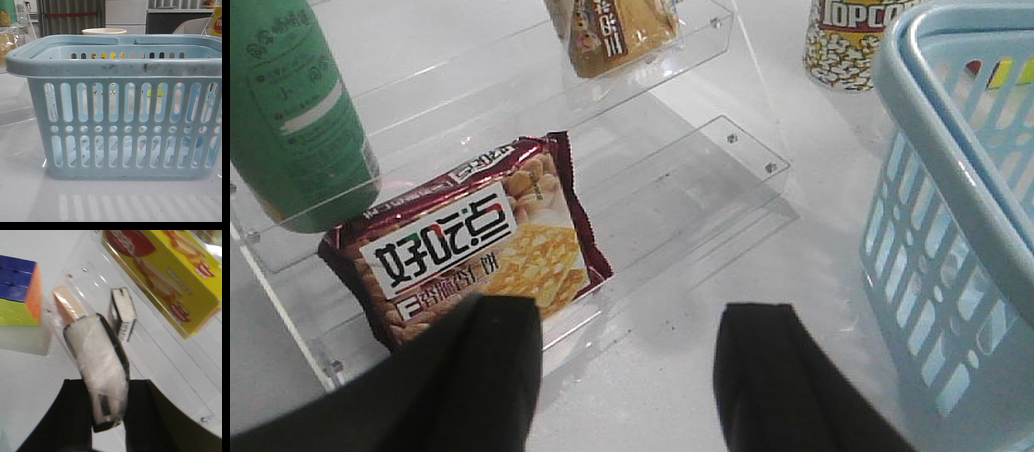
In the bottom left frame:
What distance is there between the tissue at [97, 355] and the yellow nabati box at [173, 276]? 8 inches
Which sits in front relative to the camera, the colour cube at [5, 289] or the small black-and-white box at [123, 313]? the small black-and-white box
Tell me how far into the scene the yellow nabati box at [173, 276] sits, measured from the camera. 10 inches
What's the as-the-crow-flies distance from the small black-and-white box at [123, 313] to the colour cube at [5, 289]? 8 inches
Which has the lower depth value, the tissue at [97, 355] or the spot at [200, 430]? the spot at [200, 430]
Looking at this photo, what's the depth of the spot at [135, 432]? 3 inches
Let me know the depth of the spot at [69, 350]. 17 inches
